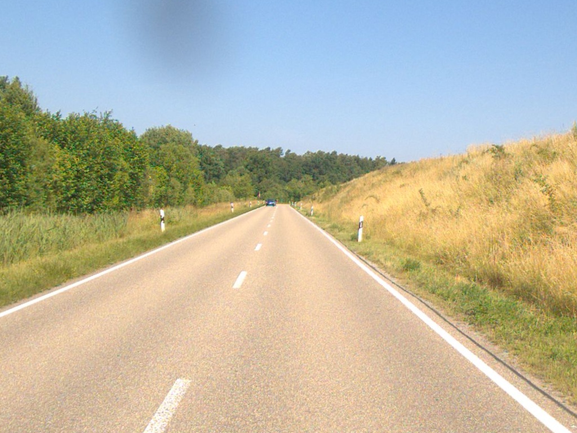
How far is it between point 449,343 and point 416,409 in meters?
3.27

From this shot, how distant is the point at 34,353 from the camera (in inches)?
364

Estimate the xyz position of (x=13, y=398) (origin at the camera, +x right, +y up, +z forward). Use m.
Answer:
(-2.12, -1.34, 7.20)

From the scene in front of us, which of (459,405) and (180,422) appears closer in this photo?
(180,422)

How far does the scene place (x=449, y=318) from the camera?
12184 millimetres

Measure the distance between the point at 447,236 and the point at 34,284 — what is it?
42.3ft

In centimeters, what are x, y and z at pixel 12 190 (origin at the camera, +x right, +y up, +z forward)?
(-1202, 109, 4039)

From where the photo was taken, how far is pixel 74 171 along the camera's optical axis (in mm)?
50419

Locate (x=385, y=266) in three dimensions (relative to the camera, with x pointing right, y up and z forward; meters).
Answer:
(2.38, -1.17, 22.09)

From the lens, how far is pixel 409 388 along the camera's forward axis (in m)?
7.68

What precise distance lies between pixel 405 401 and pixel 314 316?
5201 mm

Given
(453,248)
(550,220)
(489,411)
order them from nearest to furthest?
1. (489,411)
2. (550,220)
3. (453,248)

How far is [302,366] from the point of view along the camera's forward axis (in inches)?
337

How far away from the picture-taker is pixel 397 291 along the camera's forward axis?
619 inches

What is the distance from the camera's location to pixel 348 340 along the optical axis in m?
10.2

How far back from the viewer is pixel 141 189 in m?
74.6

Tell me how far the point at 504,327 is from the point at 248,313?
3.49 metres

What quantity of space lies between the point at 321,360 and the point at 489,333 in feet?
9.59

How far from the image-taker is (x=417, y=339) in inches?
409

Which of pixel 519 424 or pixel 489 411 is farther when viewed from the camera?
pixel 489 411

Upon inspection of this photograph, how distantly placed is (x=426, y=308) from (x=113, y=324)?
460cm

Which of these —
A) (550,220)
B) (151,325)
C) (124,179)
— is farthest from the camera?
(124,179)

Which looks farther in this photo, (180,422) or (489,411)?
(489,411)
